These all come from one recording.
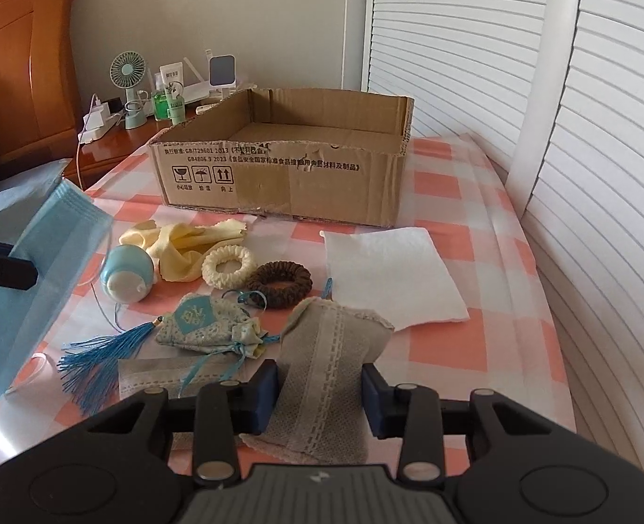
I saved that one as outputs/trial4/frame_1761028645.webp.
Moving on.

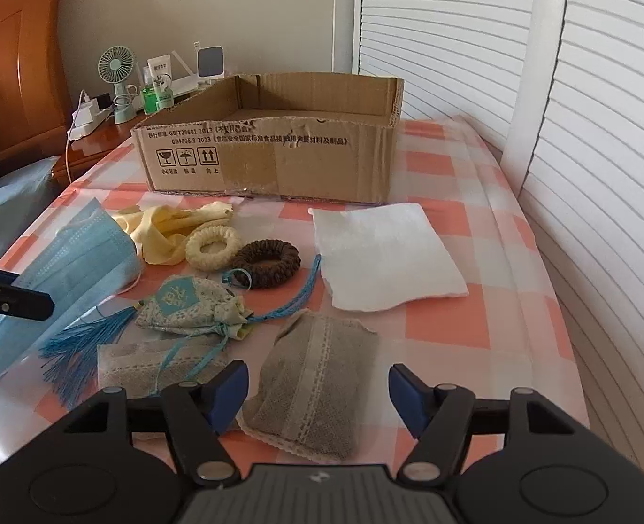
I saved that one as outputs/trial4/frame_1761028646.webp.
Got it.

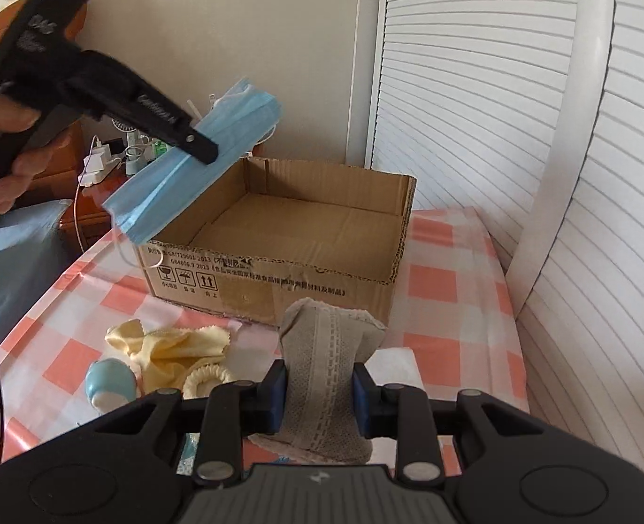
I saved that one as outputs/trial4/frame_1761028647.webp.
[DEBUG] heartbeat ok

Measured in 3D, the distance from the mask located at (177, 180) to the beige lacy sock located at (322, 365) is 191 millimeters.
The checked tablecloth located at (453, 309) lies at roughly 352 millimeters from the camera.
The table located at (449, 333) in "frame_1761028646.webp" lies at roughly 205 millimeters from the camera.
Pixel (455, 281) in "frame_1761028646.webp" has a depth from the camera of 230 millimeters.
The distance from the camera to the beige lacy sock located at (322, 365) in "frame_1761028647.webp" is 126 millimeters.
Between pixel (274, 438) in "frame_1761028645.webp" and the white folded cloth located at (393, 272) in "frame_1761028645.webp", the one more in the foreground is pixel (274, 438) in "frame_1761028645.webp".
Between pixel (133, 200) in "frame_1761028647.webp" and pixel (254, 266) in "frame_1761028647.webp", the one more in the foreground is pixel (133, 200) in "frame_1761028647.webp".
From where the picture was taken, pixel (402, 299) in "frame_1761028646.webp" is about 221 millimeters away.
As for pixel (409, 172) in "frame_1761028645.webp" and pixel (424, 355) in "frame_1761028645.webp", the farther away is pixel (409, 172) in "frame_1761028645.webp".
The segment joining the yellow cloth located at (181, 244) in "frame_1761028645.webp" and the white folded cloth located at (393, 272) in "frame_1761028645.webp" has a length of 176 millimeters.
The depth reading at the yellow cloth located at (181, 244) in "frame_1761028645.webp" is 278 millimeters.
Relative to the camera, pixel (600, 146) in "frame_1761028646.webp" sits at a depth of 256 millimeters.
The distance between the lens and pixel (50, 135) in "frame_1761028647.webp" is 149 millimeters.
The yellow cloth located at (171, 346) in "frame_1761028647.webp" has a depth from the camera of 276 millimeters.
